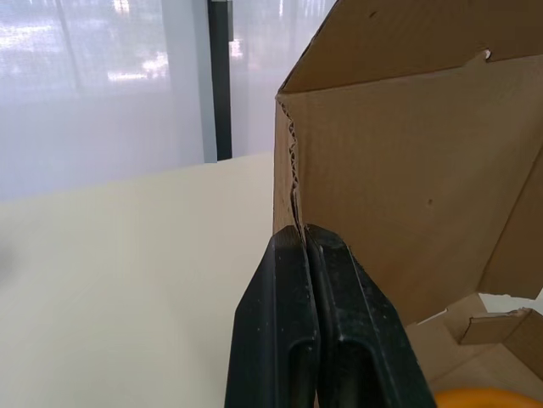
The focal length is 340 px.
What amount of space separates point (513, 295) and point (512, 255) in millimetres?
35

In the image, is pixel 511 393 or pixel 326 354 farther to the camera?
pixel 511 393

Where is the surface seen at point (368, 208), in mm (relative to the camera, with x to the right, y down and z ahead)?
(49, 2, 173)

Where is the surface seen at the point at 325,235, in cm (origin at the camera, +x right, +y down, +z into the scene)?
(1.3, 0.8, 8.1)

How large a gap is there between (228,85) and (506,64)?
65.7cm

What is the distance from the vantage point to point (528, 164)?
21.9 cm

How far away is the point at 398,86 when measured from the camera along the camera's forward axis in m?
0.137

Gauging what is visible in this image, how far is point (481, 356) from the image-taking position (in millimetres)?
260

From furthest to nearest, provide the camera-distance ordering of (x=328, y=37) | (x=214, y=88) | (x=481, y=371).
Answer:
(x=214, y=88), (x=481, y=371), (x=328, y=37)

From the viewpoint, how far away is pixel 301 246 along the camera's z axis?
0.258ft

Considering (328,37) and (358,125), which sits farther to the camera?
(358,125)

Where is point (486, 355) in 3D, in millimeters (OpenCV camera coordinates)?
(167, 118, 261)

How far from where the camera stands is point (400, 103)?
14.4 centimetres

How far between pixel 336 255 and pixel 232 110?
0.809m

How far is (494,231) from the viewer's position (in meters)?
0.246

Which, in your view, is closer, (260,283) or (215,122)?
(260,283)

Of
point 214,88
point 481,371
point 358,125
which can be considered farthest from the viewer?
point 214,88

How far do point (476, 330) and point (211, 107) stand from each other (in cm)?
67.8

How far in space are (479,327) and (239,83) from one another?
0.716 meters

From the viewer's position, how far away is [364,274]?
70mm

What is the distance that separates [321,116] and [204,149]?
728 mm

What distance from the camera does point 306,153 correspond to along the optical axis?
0.129m

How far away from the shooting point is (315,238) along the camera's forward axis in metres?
0.080
